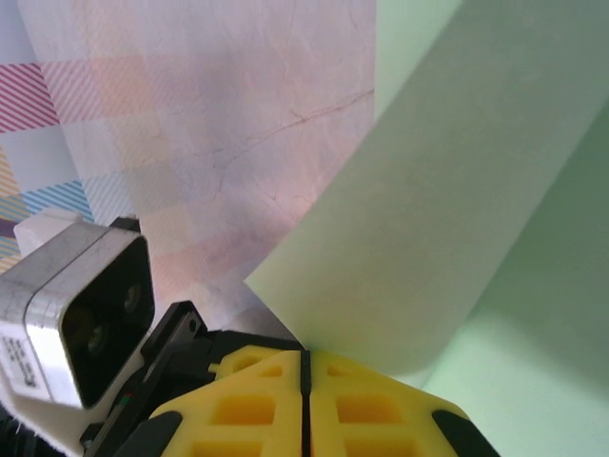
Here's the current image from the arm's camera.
The distance from the camera to the paper at 428,219 is 0.086 m.
The scene depth at the point at 55,121 is 0.553 m.
The point at 147,181 appears at a camera distance of 0.283 m.
The estimated distance from the point at 434,49 to the paper at 428,219 is 0.038 m.
In camera coordinates, the point at 434,49 has a depth of 0.081 m.
